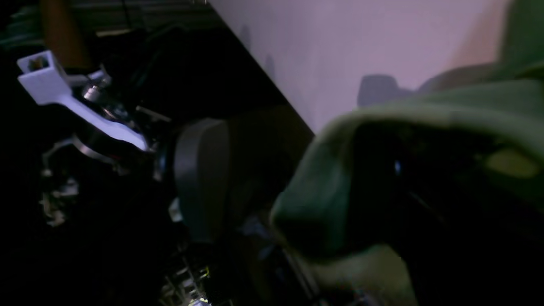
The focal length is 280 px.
3D dist pixel (276, 71) to pixel (473, 60): 203 millimetres
spatial distance pixel (486, 41) to pixel (531, 23): 18 millimetres
pixel (382, 59) depth estimate: 186 millimetres
pixel (444, 12) depth (from camera): 144 millimetres
pixel (486, 41) depth (from camera): 130 millimetres
pixel (382, 59) distance from pixel (444, 12): 47 millimetres
